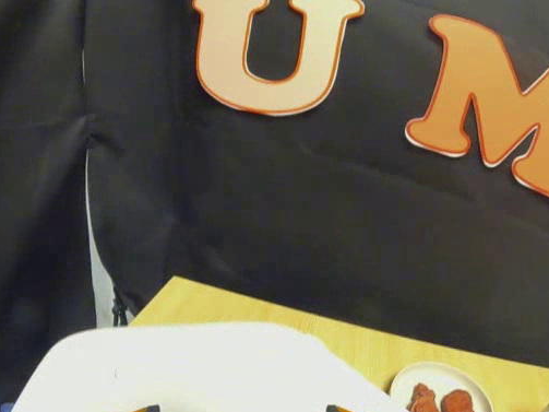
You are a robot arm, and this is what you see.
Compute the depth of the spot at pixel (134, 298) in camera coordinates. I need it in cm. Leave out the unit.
94.1
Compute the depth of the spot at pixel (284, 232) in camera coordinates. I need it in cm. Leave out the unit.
71.6
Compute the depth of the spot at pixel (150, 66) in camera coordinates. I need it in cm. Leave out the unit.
66.4
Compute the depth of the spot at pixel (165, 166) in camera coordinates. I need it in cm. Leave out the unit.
75.4
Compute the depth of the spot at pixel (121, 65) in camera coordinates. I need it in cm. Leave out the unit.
66.8
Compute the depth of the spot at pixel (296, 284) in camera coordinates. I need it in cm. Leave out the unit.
74.8
